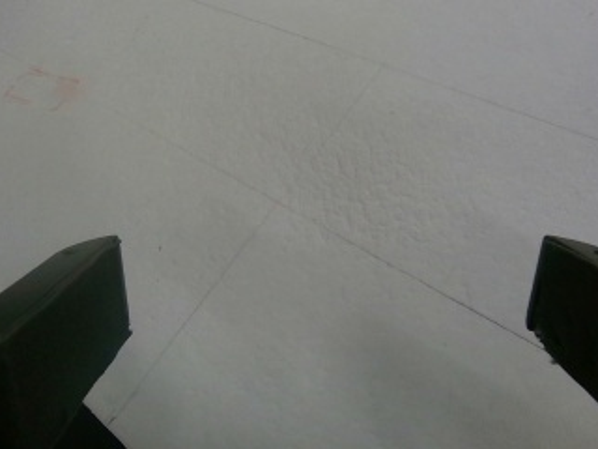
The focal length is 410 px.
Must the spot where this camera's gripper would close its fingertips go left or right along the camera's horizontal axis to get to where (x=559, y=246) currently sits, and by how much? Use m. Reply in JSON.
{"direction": "right", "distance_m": 0.047}

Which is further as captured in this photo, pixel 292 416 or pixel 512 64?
pixel 512 64

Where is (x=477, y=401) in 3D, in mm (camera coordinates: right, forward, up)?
(60, 138, -60)

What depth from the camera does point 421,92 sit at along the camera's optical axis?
7.78 inches

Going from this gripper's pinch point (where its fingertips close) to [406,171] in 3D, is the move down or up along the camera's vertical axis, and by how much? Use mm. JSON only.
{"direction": "up", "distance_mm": 30}

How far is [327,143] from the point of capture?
192 mm

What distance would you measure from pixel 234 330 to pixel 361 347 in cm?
4.9

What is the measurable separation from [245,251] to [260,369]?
4.8 centimetres

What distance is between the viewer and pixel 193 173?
0.195 metres

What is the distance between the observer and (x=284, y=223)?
176mm

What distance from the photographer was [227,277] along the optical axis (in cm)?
16.9

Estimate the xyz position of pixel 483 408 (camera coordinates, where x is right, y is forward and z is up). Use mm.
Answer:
(61, 137, -62)

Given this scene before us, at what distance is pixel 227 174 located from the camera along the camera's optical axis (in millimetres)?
192

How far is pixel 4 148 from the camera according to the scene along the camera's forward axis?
0.722 ft

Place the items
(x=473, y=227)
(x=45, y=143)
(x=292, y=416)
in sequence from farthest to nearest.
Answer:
(x=45, y=143), (x=473, y=227), (x=292, y=416)

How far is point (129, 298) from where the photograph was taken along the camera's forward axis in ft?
0.560

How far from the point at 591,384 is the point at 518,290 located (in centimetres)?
7.9

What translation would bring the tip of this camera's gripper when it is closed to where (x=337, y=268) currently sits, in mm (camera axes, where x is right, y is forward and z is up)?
(9, 52, -11)

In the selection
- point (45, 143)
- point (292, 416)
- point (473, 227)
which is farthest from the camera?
point (45, 143)

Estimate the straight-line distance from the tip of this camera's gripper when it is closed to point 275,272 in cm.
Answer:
5.8

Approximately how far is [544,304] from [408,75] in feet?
0.481

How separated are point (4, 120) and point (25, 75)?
35 millimetres

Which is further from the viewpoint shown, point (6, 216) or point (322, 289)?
point (6, 216)

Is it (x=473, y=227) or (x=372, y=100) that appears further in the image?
(x=372, y=100)

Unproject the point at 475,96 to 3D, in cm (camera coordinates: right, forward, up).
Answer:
(8.3, 19.3, 6.0)

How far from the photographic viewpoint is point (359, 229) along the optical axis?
0.171 metres

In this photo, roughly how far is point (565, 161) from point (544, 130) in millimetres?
17
